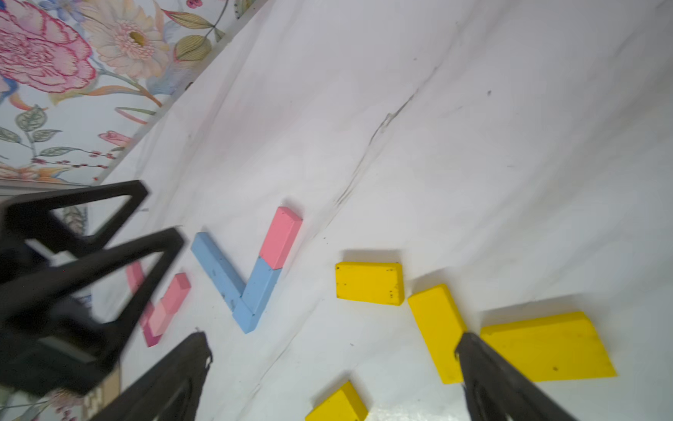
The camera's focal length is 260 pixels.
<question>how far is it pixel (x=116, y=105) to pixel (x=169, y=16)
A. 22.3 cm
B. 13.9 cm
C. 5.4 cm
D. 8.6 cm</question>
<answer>A.</answer>
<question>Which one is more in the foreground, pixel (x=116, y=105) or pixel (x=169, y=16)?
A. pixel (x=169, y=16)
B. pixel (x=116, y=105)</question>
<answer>A.</answer>
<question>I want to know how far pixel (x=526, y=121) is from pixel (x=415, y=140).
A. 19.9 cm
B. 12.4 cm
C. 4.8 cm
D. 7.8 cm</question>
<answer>D.</answer>
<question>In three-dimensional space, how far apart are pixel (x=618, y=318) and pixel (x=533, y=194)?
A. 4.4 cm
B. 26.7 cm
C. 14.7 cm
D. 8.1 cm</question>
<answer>D.</answer>
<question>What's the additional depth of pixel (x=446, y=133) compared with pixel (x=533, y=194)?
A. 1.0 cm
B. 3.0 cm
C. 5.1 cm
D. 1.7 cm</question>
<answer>B.</answer>
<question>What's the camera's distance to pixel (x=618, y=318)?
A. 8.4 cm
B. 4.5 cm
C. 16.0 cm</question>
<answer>C.</answer>
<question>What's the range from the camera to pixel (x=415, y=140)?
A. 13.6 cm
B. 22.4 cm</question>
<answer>B.</answer>
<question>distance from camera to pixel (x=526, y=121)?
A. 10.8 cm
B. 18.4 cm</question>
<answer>B.</answer>
